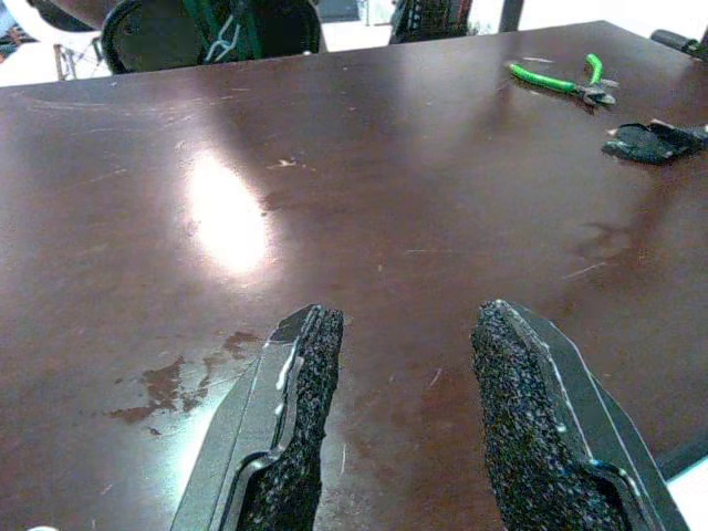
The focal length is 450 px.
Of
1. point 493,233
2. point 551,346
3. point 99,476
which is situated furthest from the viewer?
point 493,233

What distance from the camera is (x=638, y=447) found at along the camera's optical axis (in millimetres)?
65

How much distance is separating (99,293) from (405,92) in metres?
0.33

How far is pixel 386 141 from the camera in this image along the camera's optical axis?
1.210 ft

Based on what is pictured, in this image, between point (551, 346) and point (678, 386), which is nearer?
point (551, 346)

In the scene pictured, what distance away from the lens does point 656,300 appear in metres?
0.23

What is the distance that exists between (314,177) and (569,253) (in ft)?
0.58

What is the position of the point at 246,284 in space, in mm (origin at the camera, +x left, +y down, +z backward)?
(62, 11, -250)

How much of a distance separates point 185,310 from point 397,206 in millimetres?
148

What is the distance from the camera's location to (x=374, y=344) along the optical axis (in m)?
0.22

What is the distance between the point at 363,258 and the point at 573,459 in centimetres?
20.6

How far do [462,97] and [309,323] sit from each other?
39.2cm

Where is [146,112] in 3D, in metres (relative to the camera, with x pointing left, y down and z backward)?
(0.198, -0.144, -0.421)

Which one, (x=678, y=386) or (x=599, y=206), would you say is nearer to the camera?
(x=678, y=386)

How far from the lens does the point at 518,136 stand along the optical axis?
370mm

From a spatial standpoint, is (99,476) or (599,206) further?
(599,206)

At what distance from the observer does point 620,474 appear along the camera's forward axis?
0.201ft

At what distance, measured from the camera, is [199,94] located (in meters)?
0.45

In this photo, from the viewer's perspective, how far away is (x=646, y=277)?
246 millimetres

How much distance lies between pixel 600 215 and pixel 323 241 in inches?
7.05

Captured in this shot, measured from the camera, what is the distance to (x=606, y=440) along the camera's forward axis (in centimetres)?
6.5

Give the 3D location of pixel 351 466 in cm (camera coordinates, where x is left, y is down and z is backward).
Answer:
(0.3, 7.9, -17.7)

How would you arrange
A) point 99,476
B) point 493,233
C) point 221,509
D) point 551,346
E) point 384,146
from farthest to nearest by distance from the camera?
point 384,146 → point 493,233 → point 99,476 → point 551,346 → point 221,509
